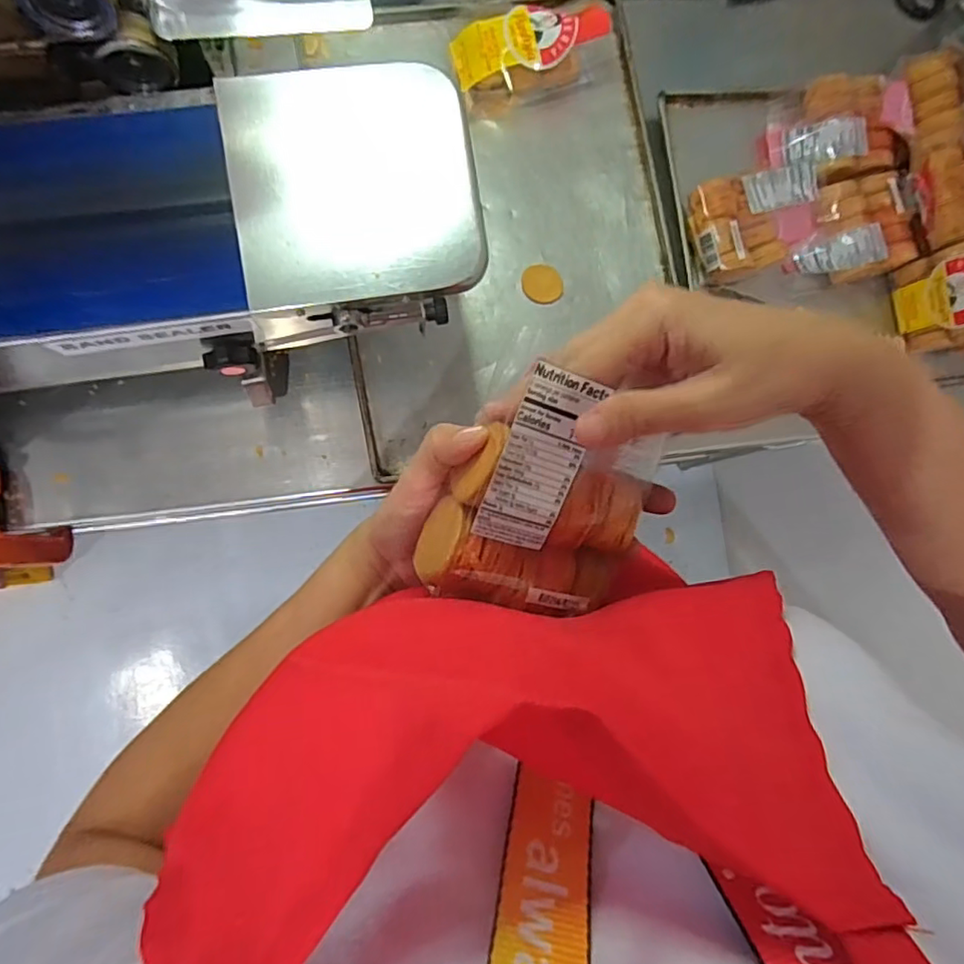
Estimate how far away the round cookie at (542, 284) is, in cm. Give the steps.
Endpoints: (520, 284), (563, 284)
Actual size ~ 4.1 cm
Apparent size = 563 - 520 = 43 px
Focal length ~ 590 px
Distance from the camera = focal length * actual size / apparent size = 590 * 4.1 / 43 = 56.3 cm
